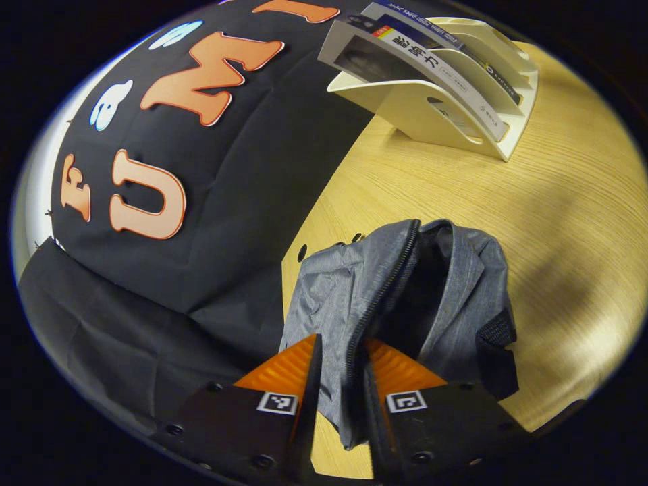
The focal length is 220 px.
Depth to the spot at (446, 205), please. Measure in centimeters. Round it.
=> ~23 cm
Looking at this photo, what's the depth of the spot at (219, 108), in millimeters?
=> ~431 mm
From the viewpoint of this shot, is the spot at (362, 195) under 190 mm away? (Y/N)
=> N
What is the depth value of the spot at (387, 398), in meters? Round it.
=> ~0.06 m
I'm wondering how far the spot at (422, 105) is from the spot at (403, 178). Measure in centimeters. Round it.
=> ~17 cm
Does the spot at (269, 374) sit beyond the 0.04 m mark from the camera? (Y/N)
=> Y
